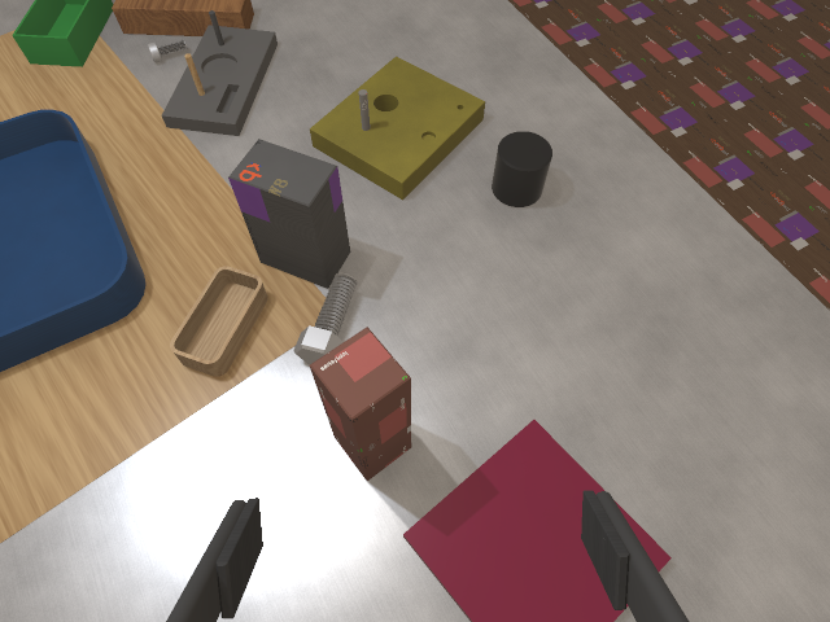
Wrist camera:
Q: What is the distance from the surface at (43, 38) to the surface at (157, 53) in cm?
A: 9 cm
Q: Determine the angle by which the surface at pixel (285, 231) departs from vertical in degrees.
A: 0 deg
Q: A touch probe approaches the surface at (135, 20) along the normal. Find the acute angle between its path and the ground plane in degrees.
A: 0 deg
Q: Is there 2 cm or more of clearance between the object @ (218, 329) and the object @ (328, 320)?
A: yes
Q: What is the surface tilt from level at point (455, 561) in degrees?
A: 0 deg
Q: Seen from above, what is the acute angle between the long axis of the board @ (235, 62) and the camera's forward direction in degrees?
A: 9 deg
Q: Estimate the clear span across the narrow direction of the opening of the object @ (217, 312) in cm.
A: 3 cm
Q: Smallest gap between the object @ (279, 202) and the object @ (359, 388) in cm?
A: 9 cm
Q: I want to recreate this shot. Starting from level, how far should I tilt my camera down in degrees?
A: 60 deg
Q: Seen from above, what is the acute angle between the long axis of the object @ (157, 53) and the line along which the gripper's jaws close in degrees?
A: 24 deg
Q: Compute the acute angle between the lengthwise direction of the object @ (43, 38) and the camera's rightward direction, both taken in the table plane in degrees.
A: 85 deg
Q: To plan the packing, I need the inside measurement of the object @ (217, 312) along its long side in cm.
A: 6 cm
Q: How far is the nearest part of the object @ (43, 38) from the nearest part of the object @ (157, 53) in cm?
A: 5 cm
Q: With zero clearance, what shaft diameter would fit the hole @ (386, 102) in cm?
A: 2 cm
